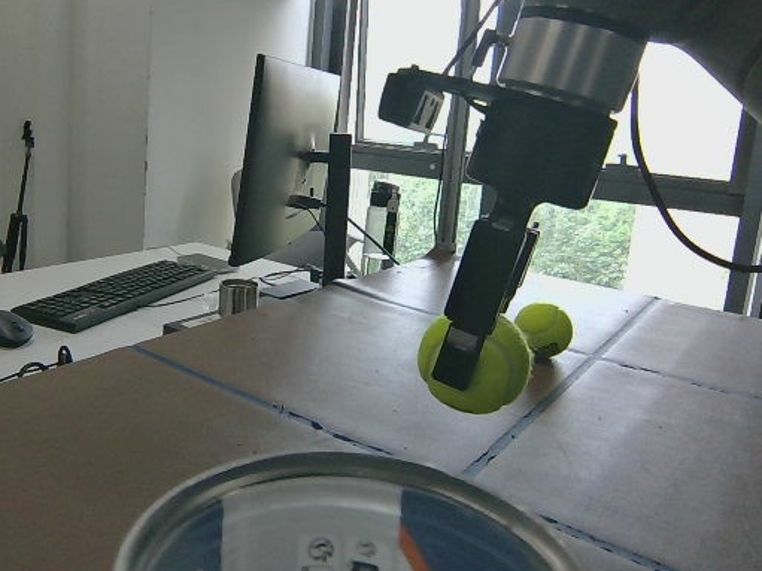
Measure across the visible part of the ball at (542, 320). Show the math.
True size ≈ 6.1 cm
Edges: (533, 304), (560, 350)
Size in pixels = sqrt((560 - 533)^2 + (350 - 304)^2) = 53 px
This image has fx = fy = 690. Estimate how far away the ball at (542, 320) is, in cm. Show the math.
Distance = focal length * true size / size in pixels = 690 * 6.1 / 53 = 79.4 cm
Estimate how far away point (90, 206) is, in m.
2.600
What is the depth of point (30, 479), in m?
0.506
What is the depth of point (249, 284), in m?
1.027
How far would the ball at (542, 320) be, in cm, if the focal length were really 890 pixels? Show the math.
Distance = focal length * true size / size in pixels = 890 * 6.1 / 53 = 102.4 cm
